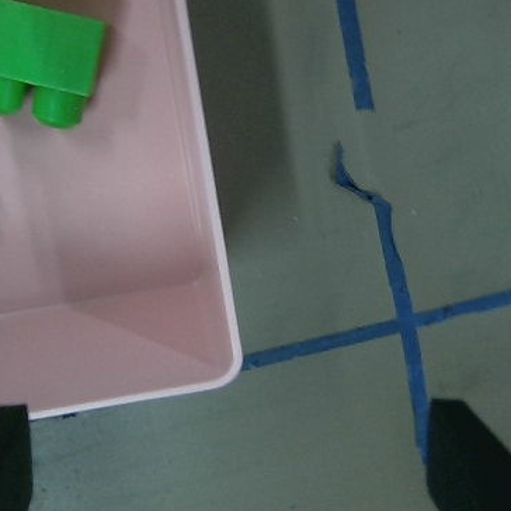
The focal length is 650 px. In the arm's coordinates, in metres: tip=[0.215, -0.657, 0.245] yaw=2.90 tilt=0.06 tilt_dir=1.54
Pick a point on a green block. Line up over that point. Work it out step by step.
Green block: at (23, 42)
Going straight down, the gripper lands at: (192, 212)
Offset right in the image ≈ -0.088 m
Offset up in the image ≈ 0.101 m
Image right, in the arm's axes = (cos(yaw), sin(yaw)) = (cos(2.90), sin(2.90)) = (-0.971, 0.239)
Image up, in the arm's axes = (-sin(yaw), cos(yaw)) = (-0.239, -0.971)
Move = offset right × image right + offset up × image up = -0.088 × (-0.971, 0.239) + 0.101 × (-0.239, -0.971) = (0.061, -0.119) m
New position = tip + move = (0.215, -0.657) + (0.061, -0.119) = (0.276, -0.776) m
Length of the move = √(0.061² + (-0.119)²) = 0.134 m
Already lined up (within 0.02 m)? 0.134 ≥ 0.02, so no
